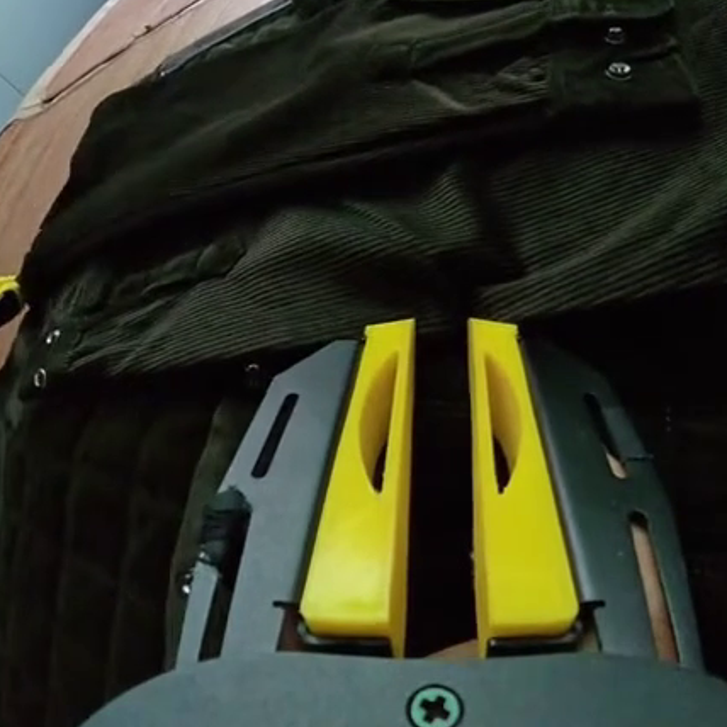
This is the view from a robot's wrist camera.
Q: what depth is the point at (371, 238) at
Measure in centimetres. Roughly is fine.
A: The point at (371, 238) appears at a camera distance of 20 centimetres.
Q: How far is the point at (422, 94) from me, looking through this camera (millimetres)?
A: Measured from the camera, the point at (422, 94) is 213 millimetres away.
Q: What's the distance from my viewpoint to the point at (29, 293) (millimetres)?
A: In this image, the depth of the point at (29, 293) is roughly 353 millimetres.
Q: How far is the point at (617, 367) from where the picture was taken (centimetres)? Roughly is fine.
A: The point at (617, 367) is at a depth of 14 centimetres.
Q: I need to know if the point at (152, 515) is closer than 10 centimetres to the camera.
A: No.
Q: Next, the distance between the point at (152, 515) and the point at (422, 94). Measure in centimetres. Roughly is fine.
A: distance from the point at (152, 515) to the point at (422, 94) is roughly 25 centimetres
